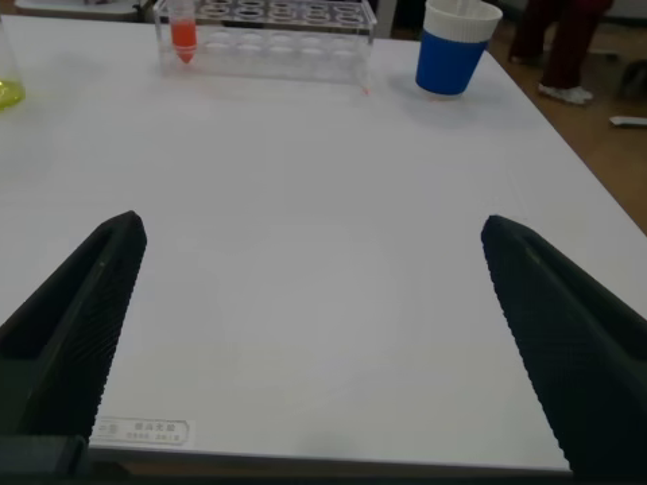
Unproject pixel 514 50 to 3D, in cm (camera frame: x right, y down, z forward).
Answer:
(106.7, -108.4, 258.0)

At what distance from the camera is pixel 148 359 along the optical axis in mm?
235

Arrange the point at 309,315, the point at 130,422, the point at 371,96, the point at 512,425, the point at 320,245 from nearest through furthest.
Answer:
the point at 130,422 → the point at 512,425 → the point at 309,315 → the point at 320,245 → the point at 371,96

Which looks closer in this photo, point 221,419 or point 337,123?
point 221,419

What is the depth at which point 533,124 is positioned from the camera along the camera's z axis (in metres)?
0.493

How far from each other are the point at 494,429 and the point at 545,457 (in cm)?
2.6

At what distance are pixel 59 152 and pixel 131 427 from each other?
27.0 centimetres

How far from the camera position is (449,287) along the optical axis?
12.01 inches

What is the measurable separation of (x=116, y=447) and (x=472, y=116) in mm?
457

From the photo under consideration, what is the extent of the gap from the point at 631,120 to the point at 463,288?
233.3cm

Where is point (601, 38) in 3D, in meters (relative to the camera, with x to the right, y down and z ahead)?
(1.847, -1.364, 3.107)

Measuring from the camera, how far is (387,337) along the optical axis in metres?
0.269

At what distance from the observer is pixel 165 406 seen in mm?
217

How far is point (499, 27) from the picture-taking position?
122.10 inches

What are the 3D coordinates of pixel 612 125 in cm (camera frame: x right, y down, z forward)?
(133.6, -54.2, 216.4)

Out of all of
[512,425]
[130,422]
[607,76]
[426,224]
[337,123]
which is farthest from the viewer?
[607,76]

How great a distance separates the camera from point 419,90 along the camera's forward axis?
52.8 cm

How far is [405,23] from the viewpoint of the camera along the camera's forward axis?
298.7 cm

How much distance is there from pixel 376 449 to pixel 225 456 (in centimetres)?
7.4

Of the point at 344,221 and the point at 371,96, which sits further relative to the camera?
the point at 371,96

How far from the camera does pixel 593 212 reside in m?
0.389

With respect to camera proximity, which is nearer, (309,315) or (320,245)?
(309,315)
